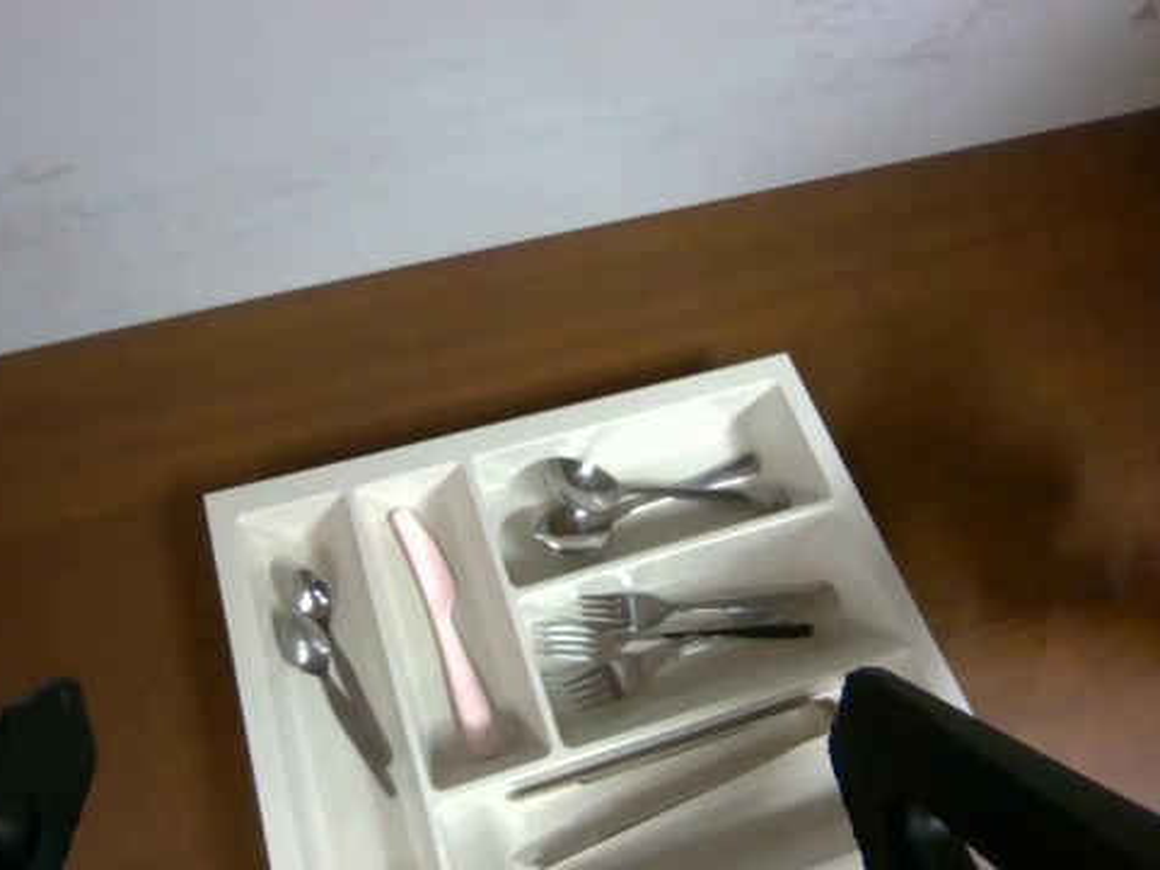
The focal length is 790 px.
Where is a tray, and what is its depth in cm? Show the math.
Location: (303, 520)
Edge pixels: (243, 709), (886, 551)
Apparent size = √((886 − 243)² + (709 − 551)²) = 662 px
Actual size ≈ 43.5 cm
Depth = focal length × actual size ÷ apparent size = 790 × 43.5 ÷ 662 = 51.9 cm
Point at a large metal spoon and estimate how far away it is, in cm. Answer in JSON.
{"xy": [312, 593], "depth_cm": 53.1}
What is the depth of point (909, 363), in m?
0.656
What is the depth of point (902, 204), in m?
0.726
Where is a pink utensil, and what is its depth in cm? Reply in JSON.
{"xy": [431, 569], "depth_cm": 55.6}
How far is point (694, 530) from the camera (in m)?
0.579
